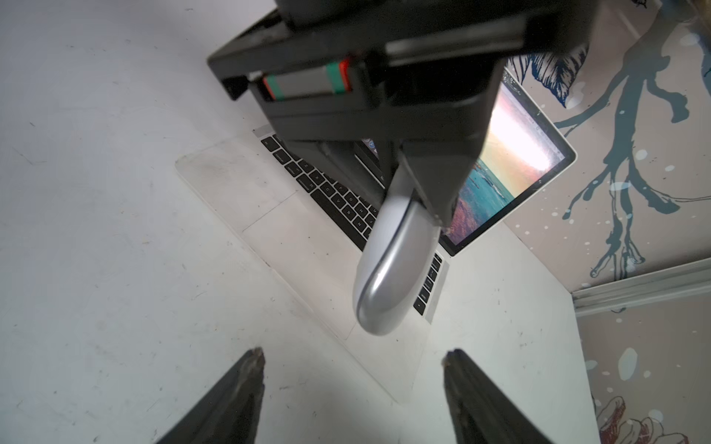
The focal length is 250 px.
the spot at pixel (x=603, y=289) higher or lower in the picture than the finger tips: higher
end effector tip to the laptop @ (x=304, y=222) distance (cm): 19.8
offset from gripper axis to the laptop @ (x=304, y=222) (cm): 5.9 to the left and 3.9 down
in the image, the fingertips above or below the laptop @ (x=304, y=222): below
